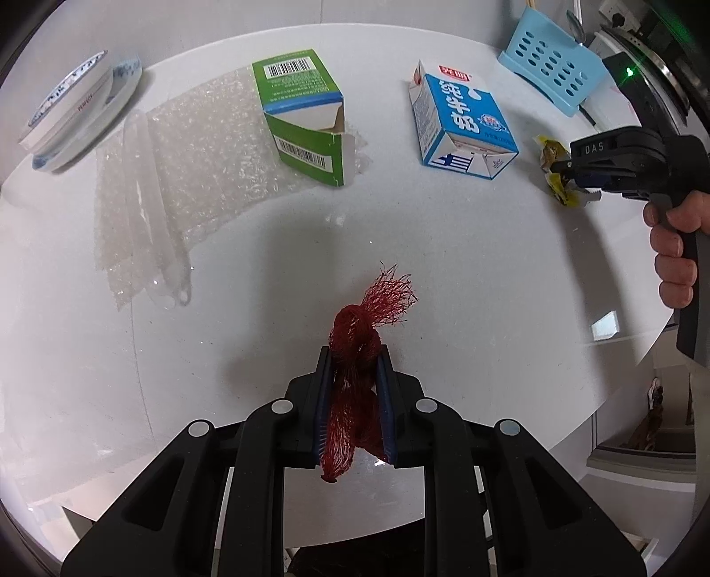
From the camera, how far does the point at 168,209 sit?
156 mm

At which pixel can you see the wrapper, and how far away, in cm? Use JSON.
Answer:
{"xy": [553, 156], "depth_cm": 18.8}

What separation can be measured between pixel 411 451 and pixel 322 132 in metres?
0.132

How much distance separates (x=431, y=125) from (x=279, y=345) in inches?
6.91

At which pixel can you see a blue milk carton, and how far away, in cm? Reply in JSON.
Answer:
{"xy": [462, 124], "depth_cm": 14.8}

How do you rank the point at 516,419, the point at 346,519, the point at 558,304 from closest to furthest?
the point at 346,519 → the point at 516,419 → the point at 558,304

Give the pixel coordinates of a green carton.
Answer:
[302, 120]

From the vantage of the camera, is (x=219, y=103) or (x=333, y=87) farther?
(x=219, y=103)

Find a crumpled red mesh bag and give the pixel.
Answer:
[355, 351]

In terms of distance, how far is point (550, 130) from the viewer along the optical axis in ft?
0.774

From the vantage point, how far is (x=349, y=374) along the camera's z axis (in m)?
0.107

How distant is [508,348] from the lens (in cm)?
15.8

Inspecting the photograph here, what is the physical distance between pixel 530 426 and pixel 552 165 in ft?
0.737

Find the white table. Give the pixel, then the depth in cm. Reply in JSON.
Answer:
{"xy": [466, 266], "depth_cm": 16.8}

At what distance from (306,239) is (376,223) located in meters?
0.045

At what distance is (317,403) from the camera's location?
2.98 inches

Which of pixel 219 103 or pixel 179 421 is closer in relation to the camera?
pixel 179 421

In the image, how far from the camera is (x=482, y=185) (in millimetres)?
188

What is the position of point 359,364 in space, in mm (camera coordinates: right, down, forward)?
(3, 29, 108)

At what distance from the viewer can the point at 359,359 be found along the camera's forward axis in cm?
10.9

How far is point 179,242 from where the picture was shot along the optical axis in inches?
5.97

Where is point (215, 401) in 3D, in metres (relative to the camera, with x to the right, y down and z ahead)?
(-0.078, 0.062, 0.133)
